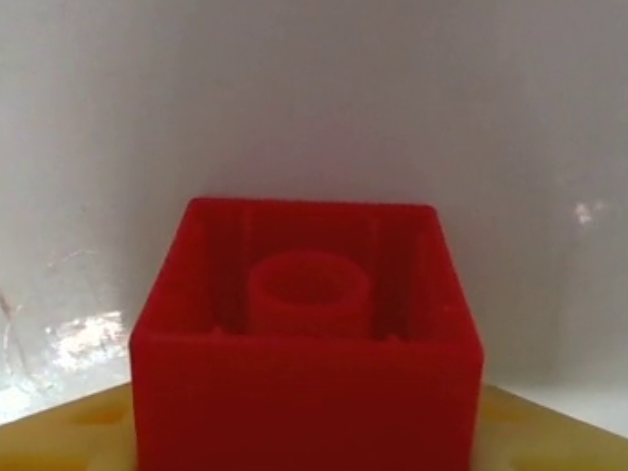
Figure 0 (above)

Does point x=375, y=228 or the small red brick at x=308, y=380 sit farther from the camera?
point x=375, y=228
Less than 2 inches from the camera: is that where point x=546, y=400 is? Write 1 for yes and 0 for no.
0
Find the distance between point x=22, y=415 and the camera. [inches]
4.4 inches
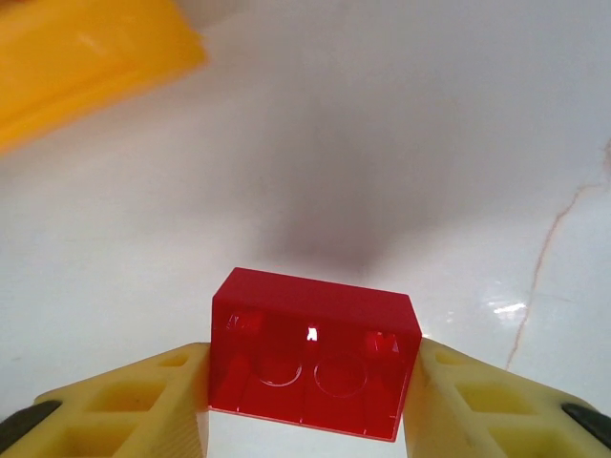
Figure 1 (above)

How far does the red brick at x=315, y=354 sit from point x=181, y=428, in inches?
1.3 inches
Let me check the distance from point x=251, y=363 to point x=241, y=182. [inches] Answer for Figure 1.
2.5 inches
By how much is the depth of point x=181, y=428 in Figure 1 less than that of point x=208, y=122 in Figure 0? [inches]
0.8 inches
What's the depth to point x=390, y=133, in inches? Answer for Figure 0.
3.5 inches
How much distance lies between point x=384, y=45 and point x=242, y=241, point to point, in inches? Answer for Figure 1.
3.1 inches
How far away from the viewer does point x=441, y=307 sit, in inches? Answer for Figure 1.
5.2 inches
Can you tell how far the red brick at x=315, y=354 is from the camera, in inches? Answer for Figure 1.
3.4 inches
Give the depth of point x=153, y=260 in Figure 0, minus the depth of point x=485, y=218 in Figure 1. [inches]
-1.0 inches
